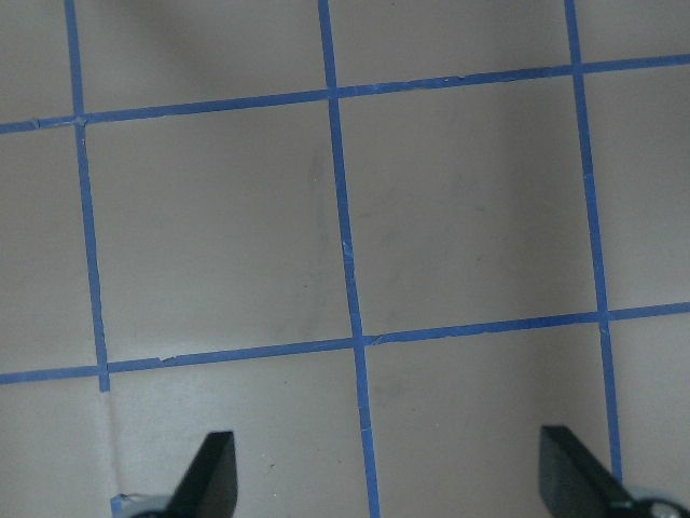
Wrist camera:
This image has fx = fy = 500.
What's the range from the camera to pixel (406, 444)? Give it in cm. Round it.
Maybe 48 centimeters.
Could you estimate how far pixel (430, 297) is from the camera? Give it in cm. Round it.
It's roughly 48 centimeters from the lens.
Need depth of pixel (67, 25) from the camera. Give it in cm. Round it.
About 48 centimeters.
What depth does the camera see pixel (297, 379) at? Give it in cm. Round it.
The depth is 48 centimeters.
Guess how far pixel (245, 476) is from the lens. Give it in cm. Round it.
Pixel (245, 476) sits about 48 centimeters away.
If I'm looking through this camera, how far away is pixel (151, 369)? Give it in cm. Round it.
The depth is 48 centimeters.
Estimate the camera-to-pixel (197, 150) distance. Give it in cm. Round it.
Close to 48 centimeters.
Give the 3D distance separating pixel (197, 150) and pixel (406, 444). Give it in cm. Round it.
Approximately 35 centimeters.
